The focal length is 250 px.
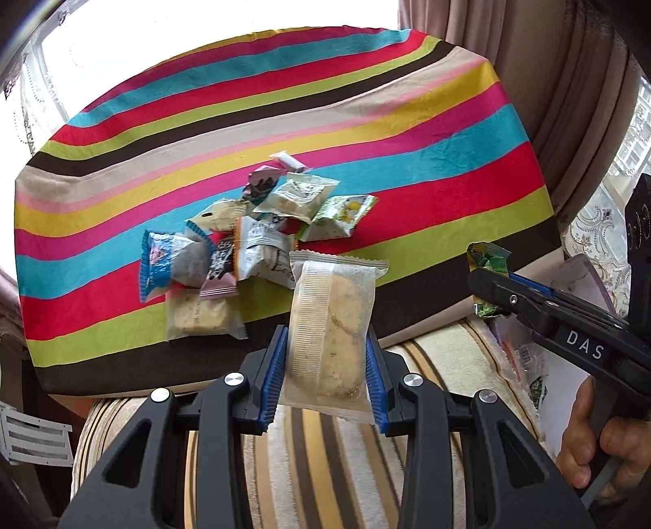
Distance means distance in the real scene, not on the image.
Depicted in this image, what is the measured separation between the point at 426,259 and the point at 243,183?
242 mm

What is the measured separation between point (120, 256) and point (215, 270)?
0.19 metres

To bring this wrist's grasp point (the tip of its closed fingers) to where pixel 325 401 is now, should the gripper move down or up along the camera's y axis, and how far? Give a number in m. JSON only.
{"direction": "down", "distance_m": 0.023}

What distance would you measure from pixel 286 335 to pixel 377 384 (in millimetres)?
49

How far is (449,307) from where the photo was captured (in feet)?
0.70

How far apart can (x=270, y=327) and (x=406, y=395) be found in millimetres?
156

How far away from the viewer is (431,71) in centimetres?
31.5

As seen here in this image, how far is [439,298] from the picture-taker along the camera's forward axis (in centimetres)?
21.9

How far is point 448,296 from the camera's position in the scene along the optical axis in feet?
0.72

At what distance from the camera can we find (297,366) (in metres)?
0.11

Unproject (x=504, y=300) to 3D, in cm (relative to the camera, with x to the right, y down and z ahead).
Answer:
(10.4, 1.7, 11.9)

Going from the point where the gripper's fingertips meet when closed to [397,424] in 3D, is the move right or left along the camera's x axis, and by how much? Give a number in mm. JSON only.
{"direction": "right", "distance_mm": 21}

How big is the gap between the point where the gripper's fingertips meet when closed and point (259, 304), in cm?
10.8

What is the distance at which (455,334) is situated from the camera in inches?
7.79

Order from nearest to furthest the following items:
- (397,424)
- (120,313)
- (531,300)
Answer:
1. (397,424)
2. (531,300)
3. (120,313)

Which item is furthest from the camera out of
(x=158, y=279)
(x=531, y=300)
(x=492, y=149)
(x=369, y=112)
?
(x=369, y=112)

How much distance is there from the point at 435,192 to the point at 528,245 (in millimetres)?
147

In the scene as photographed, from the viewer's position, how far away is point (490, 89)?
25.6 centimetres

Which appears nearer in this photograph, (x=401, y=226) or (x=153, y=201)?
(x=401, y=226)

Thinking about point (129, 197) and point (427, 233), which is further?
point (129, 197)

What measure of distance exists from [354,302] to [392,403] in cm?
5.3

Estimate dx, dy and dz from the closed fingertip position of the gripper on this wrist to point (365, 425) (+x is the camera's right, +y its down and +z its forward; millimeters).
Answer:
(24, 61, 3)

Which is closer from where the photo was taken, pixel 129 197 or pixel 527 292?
pixel 527 292

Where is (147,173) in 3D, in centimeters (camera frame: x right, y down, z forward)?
(-30.1, -16.3, 31.9)

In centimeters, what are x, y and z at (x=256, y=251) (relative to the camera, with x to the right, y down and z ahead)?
(-5.8, -1.6, 20.2)

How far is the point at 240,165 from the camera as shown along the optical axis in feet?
1.05

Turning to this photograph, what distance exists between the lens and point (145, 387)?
0.581ft
